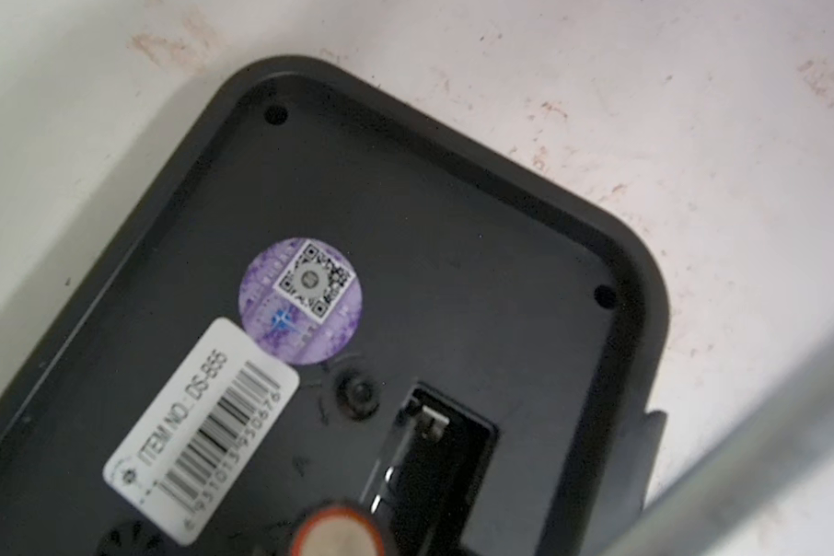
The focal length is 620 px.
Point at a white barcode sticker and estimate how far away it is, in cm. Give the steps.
Location: (181, 457)
Endpoints: (157, 396), (246, 463)
Size in the image = √((246 - 157)² + (463 - 396)²) = 111 px
Real size ≈ 2.1 cm
Depth = focal length · real size / size in the image = 620 · 2.1 / 111 = 11.7 cm
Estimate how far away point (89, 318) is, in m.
0.122
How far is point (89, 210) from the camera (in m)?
0.157
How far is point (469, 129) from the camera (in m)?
0.176
